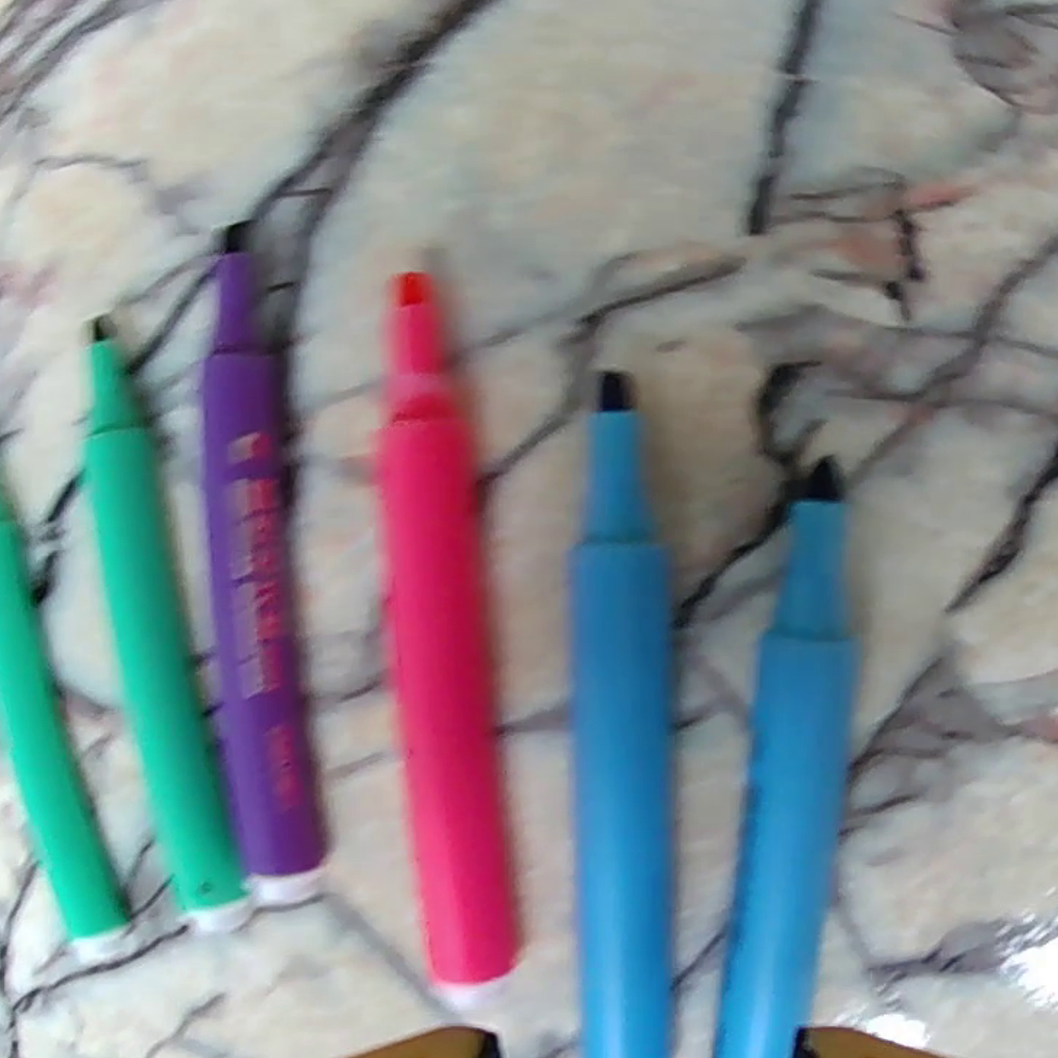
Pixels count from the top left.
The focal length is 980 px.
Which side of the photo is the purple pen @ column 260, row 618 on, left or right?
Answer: left
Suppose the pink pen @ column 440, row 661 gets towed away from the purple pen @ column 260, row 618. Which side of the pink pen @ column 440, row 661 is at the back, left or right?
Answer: left
